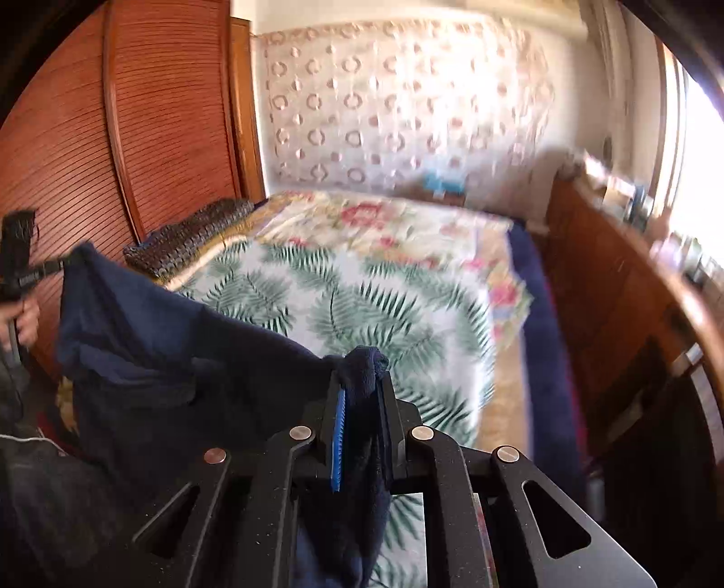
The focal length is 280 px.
(1) What's farther from the viewpoint: the bed at (362, 290) or the point at (225, 168)?
Solution: the point at (225, 168)
(2) Is there a fern-print cover in view?
Solution: yes
(3) How far back from the lens is the point at (231, 266)? Round it.
Solution: 20 inches
(4) How much distance separates the camera from the point at (334, 469)? Round it.
Solution: 3 inches
(5) At which pixel can you see a floral quilt, and how far away, in inches?
Solution: (385, 222), 50 inches
